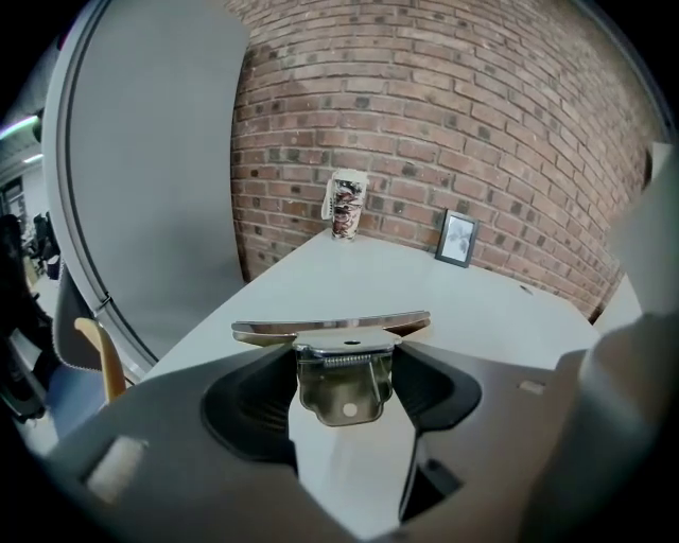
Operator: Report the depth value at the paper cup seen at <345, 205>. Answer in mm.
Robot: 379 millimetres
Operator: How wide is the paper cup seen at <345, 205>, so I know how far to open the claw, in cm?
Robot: 10.3 centimetres
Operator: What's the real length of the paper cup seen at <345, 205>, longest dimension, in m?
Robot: 0.174 metres
